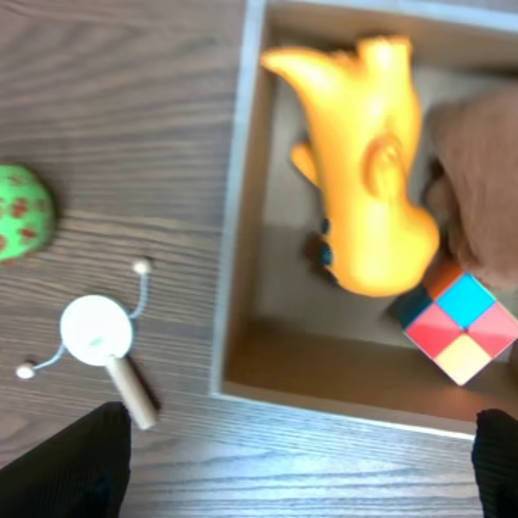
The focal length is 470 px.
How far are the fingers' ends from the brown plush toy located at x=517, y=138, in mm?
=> 181 mm
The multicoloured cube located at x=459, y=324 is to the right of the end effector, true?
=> yes
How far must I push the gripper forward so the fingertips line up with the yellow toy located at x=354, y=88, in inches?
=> 6.5 in
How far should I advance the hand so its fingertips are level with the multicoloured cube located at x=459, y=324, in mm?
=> 151 mm
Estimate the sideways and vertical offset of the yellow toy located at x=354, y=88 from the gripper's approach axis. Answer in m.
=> 0.023 m right, then 0.048 m up
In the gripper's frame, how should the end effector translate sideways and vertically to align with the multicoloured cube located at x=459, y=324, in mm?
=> 87 mm right, then 76 mm down
